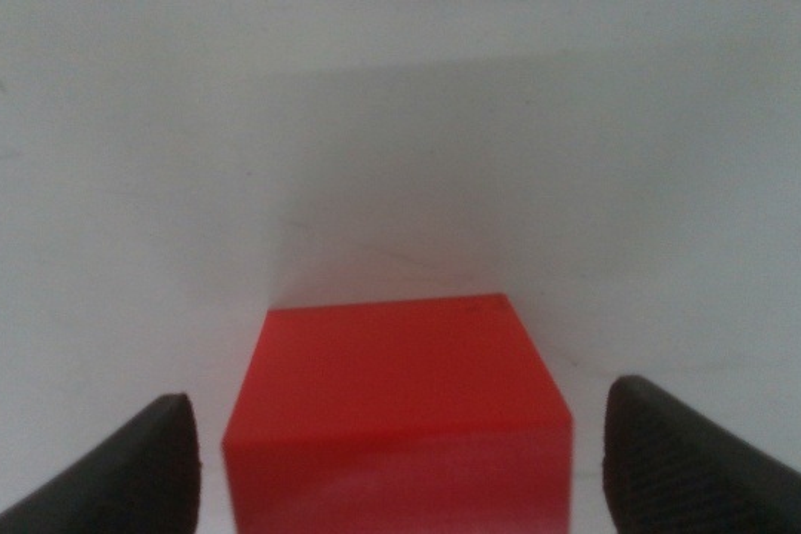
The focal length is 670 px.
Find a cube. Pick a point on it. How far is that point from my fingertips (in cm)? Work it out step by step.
Where the fingertips would meet: at (409, 442), depth ~ 11.9 cm
Cube: at (398, 408), depth ~ 10.5 cm
Ahead = object depth - fingertip depth = 10.5 - 11.9 = -1.4 cm
Right of the fingertips ~ -0.2 cm
Down from the fingertips ~ -0.9 cm
Straight-line distance = sqrt(ahead**2 + right**2 + down**2) = sqrt((-1.4)**2 + (-0.2)**2 + (-0.9)**2) = 1.7 cm
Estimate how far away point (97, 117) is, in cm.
12.9
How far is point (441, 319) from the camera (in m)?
0.14
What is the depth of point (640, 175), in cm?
13.9
